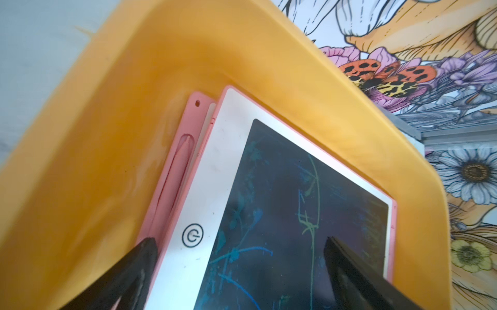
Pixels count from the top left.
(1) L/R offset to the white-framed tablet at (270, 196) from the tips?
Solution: right 2.2 cm
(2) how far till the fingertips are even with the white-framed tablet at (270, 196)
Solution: 4.8 cm
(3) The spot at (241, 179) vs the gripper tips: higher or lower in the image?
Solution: higher
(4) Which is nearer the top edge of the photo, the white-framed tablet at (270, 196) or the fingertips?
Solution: the white-framed tablet at (270, 196)
